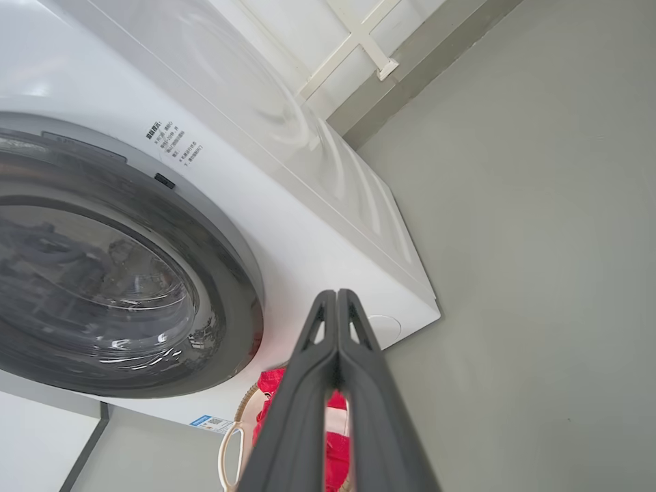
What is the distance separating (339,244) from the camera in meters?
0.457

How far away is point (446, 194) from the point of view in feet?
2.569

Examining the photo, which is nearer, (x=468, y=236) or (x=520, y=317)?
(x=520, y=317)

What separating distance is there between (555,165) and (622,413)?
43.0 centimetres

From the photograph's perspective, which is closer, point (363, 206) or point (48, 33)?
point (48, 33)

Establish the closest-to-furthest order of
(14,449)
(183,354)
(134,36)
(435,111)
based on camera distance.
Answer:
(134,36) → (183,354) → (435,111) → (14,449)

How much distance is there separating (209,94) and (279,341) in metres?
0.383

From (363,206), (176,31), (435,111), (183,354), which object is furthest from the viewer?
(435,111)

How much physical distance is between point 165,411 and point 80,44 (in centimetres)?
69.0

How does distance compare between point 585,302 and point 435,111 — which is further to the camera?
point 435,111

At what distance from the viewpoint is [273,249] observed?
0.450 meters

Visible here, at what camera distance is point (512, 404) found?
1.435 feet

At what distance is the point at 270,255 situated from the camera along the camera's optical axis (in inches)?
17.93

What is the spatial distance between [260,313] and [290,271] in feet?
0.239

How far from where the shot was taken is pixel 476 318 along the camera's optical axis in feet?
1.814

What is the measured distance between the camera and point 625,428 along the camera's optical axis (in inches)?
13.46

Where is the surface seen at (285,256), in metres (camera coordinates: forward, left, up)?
(0.459, 0.059, -0.015)

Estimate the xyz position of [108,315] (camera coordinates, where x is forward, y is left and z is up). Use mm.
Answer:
(524, 353, -111)

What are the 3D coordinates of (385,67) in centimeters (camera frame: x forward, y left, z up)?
(122.4, -20.2, 62.5)

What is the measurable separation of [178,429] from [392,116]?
51.61 inches

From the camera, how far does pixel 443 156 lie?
872 mm

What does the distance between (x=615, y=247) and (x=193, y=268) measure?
57.2 centimetres

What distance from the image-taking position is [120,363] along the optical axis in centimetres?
55.4
